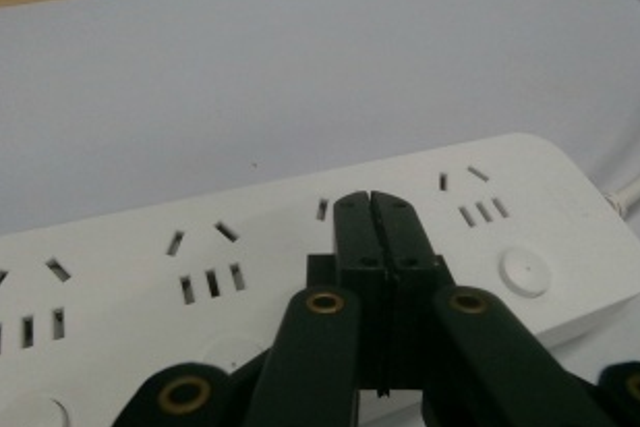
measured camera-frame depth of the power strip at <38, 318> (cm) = 10.3
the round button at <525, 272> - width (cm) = 1.5
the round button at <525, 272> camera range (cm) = 12.7
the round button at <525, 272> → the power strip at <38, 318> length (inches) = 4.9
